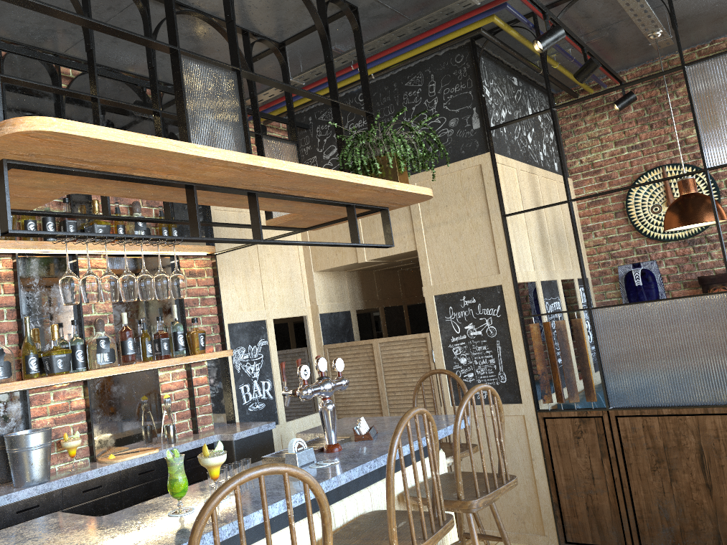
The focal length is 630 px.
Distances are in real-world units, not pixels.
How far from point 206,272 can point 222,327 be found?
391 mm

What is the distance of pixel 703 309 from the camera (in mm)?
3630

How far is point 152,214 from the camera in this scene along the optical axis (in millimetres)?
3960

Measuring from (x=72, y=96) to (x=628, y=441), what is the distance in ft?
11.5

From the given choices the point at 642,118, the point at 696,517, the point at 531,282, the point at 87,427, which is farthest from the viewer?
the point at 642,118

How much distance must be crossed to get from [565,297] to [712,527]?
1857mm

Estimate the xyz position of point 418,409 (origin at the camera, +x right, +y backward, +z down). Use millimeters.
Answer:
(198, -2335, 495)

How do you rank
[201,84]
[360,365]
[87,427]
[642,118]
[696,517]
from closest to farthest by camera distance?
[201,84]
[87,427]
[696,517]
[360,365]
[642,118]

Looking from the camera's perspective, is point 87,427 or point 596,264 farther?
point 596,264

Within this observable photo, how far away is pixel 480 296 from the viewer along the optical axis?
4319 mm

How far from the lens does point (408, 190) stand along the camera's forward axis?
318 cm

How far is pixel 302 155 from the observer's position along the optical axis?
5.17 metres

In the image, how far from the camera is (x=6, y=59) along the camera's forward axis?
3.29 metres

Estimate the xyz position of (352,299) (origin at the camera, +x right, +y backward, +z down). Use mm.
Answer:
(-102, -5478, 232)

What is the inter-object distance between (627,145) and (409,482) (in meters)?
3.81

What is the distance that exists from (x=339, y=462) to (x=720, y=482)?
2.26 meters

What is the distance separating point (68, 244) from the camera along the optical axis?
3.30 meters

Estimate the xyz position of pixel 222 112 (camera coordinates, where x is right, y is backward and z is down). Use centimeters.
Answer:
(-59, -258, -67)

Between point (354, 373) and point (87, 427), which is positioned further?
point (354, 373)

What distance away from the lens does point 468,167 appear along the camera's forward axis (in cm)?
434

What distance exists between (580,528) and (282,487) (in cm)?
247

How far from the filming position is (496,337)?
4.26m

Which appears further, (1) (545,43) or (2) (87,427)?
(1) (545,43)
